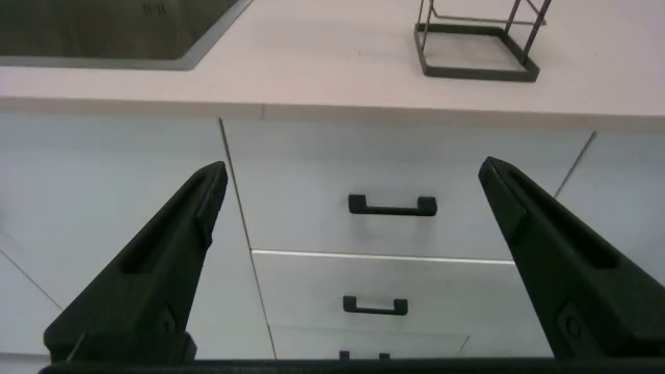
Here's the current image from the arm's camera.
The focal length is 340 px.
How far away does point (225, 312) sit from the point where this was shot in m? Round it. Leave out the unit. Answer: 0.60
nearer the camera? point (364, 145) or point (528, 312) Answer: point (364, 145)
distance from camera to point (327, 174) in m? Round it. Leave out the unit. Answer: 0.38
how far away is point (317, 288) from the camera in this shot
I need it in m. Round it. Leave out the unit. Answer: 0.53
